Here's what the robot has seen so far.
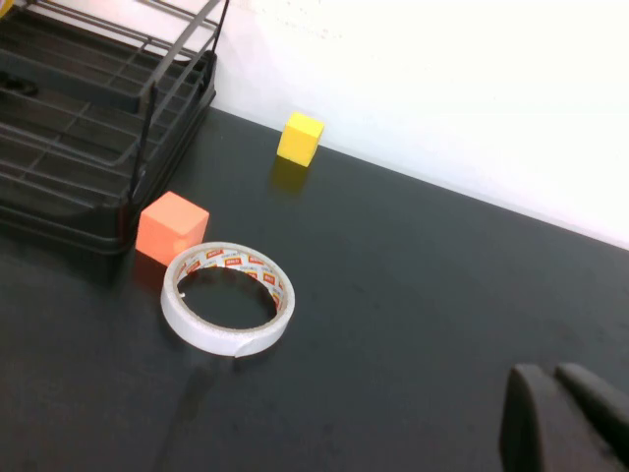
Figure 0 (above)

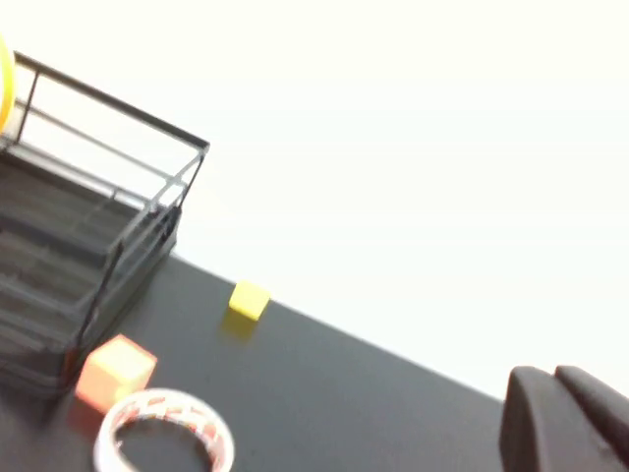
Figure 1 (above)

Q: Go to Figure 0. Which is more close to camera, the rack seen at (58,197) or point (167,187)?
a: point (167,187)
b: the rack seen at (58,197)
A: b
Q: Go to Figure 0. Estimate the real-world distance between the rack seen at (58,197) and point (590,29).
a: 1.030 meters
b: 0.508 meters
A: b
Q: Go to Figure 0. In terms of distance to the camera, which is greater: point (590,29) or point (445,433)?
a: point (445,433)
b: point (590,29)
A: b
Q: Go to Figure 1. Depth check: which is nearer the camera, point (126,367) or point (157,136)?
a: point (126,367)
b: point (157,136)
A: a
